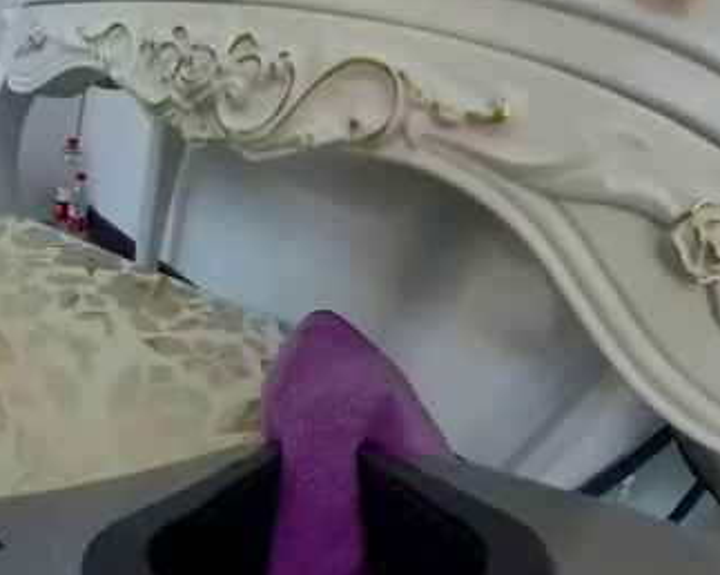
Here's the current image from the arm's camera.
What's the camera's distance to pixel [259, 65]?
About 14.7cm.
Please compare pixel [576, 420] and the point at [328, 444] and say which is nearer to the camera.
The point at [328, 444].
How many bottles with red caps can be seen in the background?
There are two bottles with red caps.
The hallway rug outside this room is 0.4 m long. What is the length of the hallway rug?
The hallway rug is 0.4 m long.
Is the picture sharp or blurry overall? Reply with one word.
Blurry
Given pixel [449, 197] and pixel [76, 201], return the one farther from the camera.
Pixel [76, 201].
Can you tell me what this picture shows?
A gripper holds a purple cloth near a cream-coloured piece of furniture with carved flowers and gold accents, beside a pale yellow floral-patterned surface.
